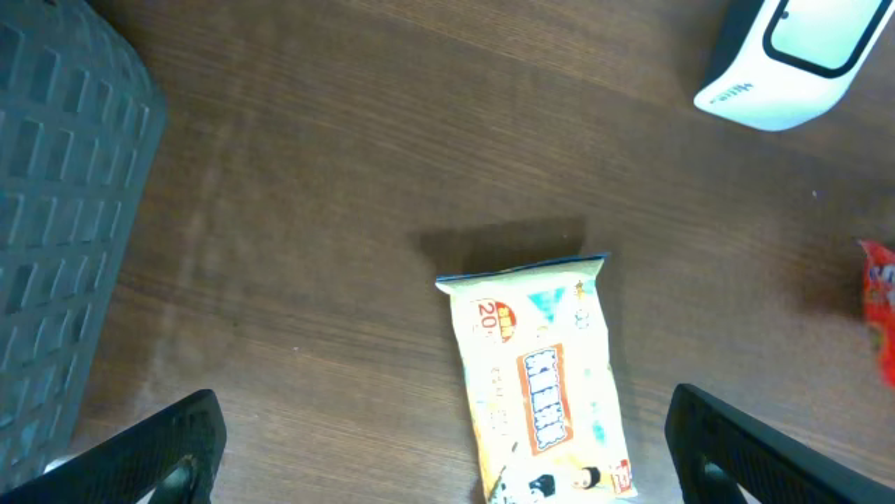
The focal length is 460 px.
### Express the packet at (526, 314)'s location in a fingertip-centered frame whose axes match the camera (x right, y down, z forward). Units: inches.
(2.4, 0.5, 9.9)

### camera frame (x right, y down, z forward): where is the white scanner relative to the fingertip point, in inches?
(10.0, -7.3, 9.3)

